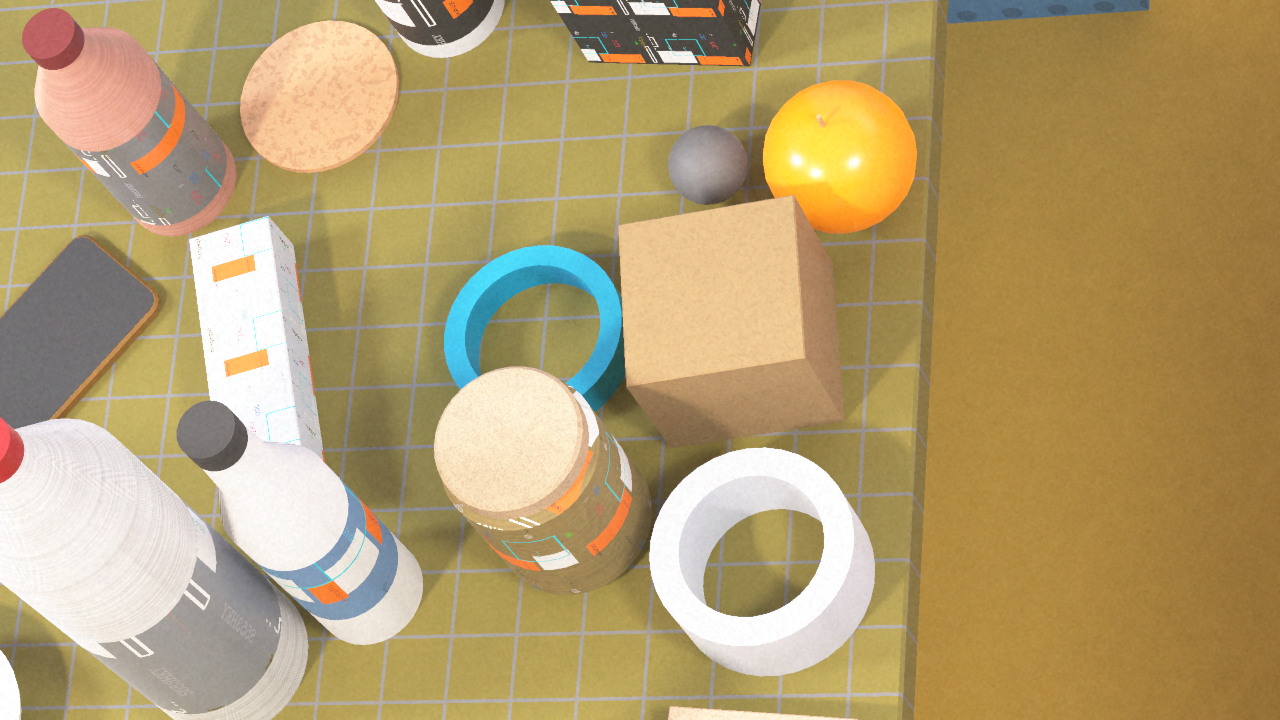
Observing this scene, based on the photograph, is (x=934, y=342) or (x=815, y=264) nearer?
(x=815, y=264)

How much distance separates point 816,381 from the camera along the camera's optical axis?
191.8cm

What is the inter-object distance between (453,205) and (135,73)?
0.19 meters

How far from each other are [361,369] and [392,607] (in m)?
0.15

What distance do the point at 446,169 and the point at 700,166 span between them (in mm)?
167

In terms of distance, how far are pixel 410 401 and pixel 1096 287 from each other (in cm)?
75.0

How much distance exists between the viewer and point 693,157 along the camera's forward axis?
2005 mm

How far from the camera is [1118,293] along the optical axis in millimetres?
2637

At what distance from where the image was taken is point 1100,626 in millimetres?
2544

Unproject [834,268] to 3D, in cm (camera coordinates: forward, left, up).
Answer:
(200.4, -10.3, 4.9)

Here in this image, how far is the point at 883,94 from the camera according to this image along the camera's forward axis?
1976 millimetres

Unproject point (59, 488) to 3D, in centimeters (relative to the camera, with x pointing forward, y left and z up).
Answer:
(176.6, 27.2, -6.0)

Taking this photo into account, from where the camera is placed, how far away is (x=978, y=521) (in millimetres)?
2599

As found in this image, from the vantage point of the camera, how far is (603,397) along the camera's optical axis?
2.00 m

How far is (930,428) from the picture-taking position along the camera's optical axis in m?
2.64

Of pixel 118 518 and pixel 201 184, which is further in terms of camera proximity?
pixel 201 184

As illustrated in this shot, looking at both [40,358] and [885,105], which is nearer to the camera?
[885,105]

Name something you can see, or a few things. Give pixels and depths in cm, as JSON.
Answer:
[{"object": "coaster", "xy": [319, 96], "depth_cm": 213.3}]
